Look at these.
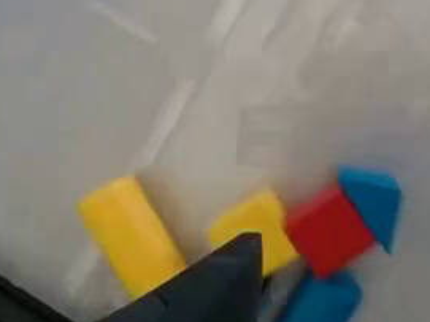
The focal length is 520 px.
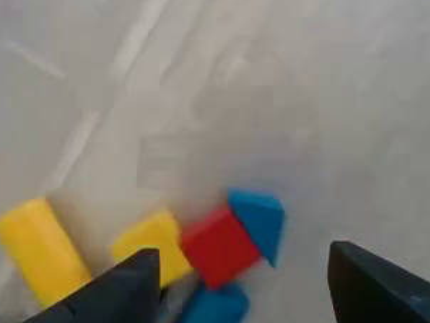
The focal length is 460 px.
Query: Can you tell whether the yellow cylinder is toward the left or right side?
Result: left
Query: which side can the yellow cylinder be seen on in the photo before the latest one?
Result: left
